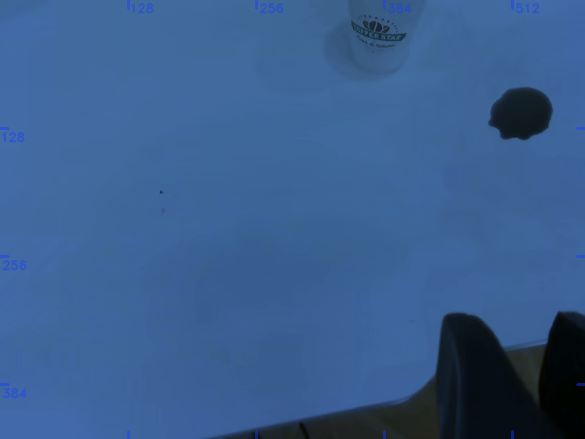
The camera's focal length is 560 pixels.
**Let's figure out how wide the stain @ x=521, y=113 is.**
6.1 cm

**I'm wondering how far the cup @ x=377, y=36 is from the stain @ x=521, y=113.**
16.7 cm

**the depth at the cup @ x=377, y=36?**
54.6 cm

